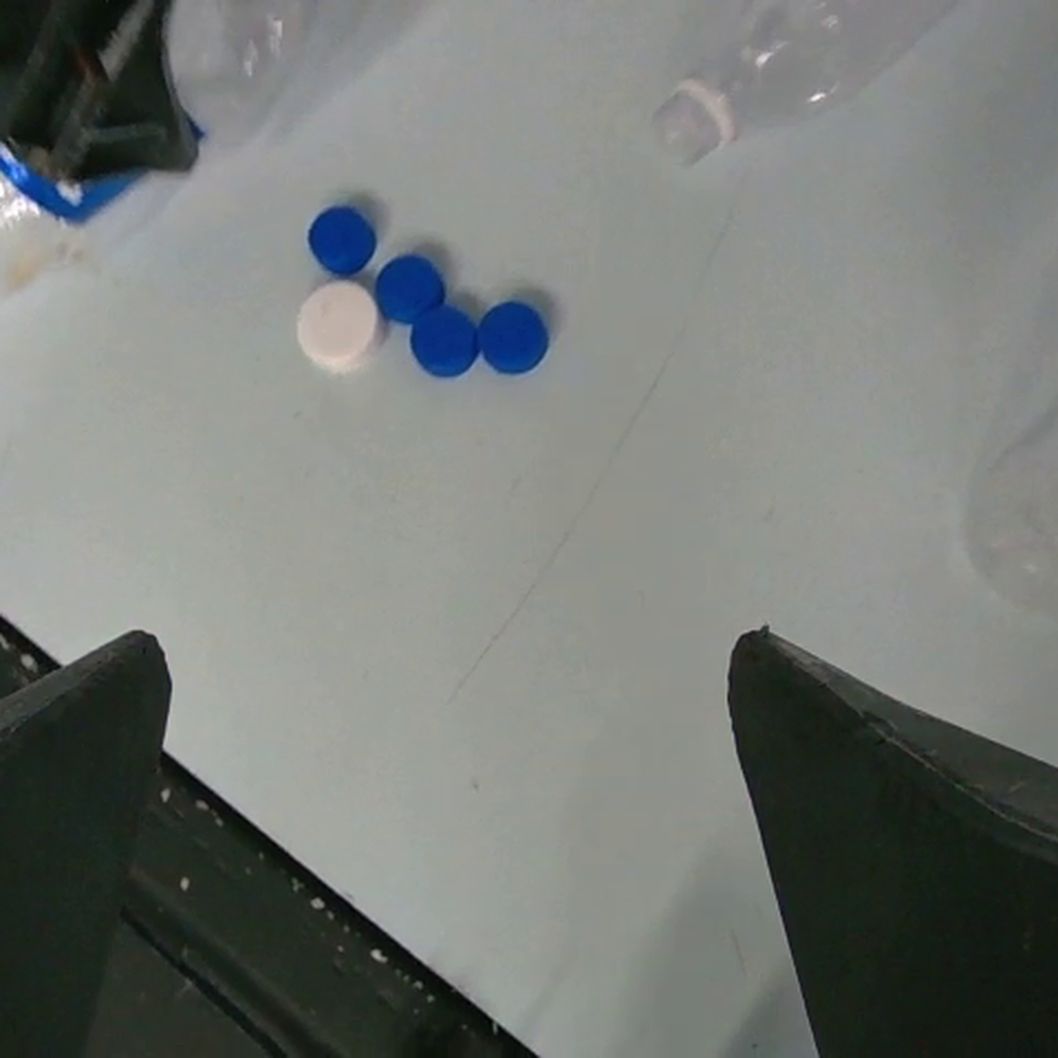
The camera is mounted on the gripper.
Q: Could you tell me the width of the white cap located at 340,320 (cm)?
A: Roughly 3.9 centimetres
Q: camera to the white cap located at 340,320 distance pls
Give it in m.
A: Roughly 0.428 metres
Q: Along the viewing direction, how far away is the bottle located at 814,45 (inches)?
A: Roughly 14.6 inches
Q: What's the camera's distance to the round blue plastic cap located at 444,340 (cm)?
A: Roughly 41.8 centimetres
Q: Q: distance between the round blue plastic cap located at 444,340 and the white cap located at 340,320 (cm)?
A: Roughly 4.9 centimetres
